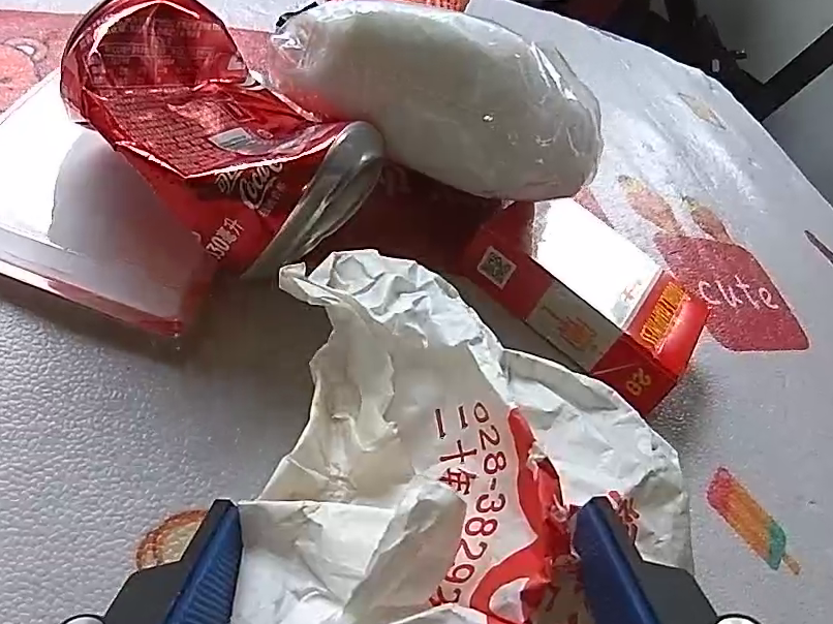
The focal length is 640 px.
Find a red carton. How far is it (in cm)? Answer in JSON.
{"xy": [546, 259], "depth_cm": 21.7}
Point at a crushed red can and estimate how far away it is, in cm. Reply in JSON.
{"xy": [258, 176], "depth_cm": 14.9}
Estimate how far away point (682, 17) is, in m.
1.12
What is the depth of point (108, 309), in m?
0.16
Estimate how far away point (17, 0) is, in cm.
25.5
